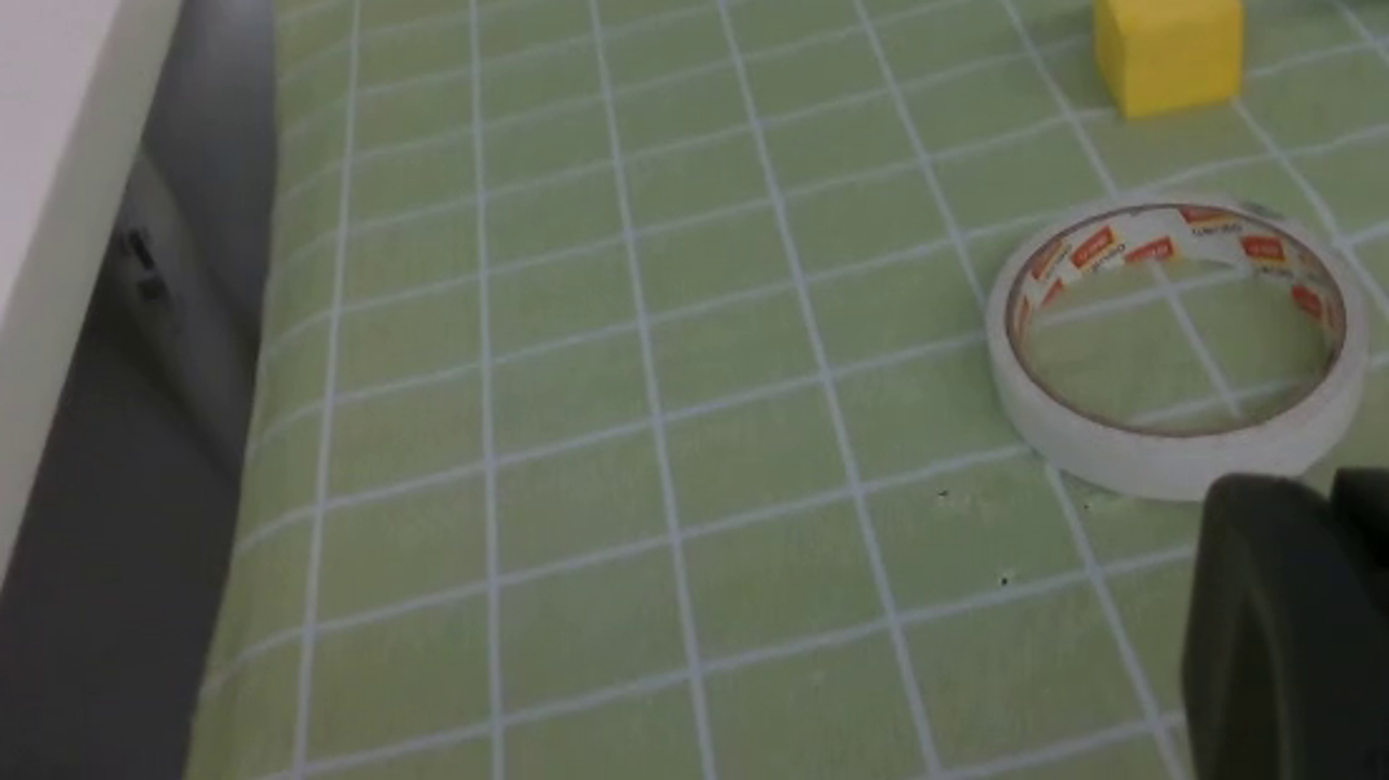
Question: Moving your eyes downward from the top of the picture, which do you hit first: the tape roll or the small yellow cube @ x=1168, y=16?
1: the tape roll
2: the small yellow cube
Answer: 2: the small yellow cube

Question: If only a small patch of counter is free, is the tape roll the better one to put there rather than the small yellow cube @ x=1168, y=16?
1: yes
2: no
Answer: 2: no

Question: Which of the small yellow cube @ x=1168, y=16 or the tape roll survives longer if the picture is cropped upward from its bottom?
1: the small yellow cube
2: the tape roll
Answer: 1: the small yellow cube

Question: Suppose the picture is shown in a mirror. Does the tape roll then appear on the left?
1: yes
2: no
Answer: 1: yes

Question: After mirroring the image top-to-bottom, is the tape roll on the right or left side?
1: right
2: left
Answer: 1: right

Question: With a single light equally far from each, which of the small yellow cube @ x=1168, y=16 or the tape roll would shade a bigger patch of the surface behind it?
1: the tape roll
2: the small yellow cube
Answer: 1: the tape roll

